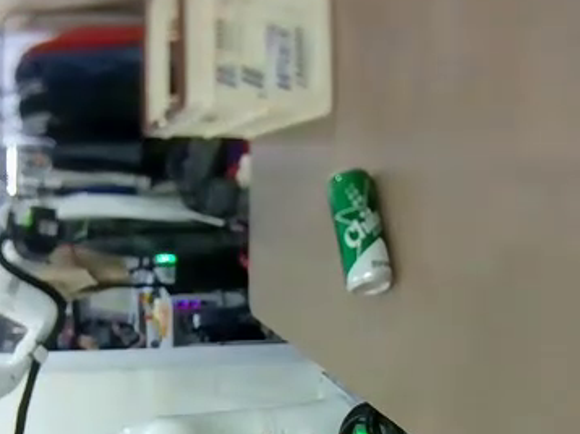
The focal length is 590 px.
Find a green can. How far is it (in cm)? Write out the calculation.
Position in the image: (350, 188)
Opposite edges: (347, 170), (371, 294)
Apparent span = sqrt((371 - 347)**2 + (294 - 170)**2) = 126 px
Actual span ~ 14.3 cm
Depth = focal length * actual span / apparent span = 590 * 14.3 / 126 = 67.0 cm
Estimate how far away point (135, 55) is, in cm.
187.3
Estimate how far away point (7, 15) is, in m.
1.995
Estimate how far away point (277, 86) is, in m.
0.736
